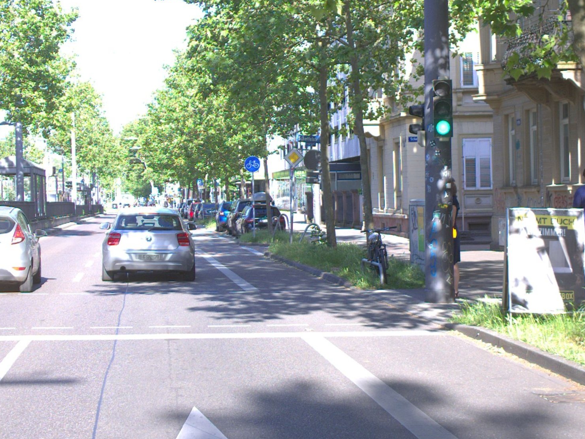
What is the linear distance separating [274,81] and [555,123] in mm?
8948

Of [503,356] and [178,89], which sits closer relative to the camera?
[503,356]

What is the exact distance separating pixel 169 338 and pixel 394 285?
852 centimetres

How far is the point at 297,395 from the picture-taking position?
420 inches

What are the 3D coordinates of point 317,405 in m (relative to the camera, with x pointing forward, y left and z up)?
(10.23, -0.19, -1.38)

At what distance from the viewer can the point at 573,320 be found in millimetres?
14299

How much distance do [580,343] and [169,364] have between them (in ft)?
13.6

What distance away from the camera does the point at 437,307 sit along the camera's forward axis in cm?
1940

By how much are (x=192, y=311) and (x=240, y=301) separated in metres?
2.39

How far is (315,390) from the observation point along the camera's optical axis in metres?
11.0

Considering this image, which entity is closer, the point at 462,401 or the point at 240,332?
the point at 462,401

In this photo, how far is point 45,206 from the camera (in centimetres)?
6380

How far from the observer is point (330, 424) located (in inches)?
367

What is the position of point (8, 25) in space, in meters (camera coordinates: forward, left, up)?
(47.67, 10.01, 6.77)

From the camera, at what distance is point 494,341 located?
14455 mm

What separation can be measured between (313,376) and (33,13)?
3853 centimetres

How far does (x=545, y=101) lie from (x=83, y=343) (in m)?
20.4

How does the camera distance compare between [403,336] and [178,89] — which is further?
[178,89]

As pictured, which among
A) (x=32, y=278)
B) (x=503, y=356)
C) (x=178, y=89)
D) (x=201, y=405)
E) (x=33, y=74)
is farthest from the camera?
(x=178, y=89)

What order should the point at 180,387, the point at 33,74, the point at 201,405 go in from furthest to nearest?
the point at 33,74 → the point at 180,387 → the point at 201,405

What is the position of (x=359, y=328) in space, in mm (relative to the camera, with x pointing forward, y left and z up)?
(16535, -814, -1310)

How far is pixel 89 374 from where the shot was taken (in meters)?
12.1

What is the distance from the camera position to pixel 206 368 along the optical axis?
12507mm
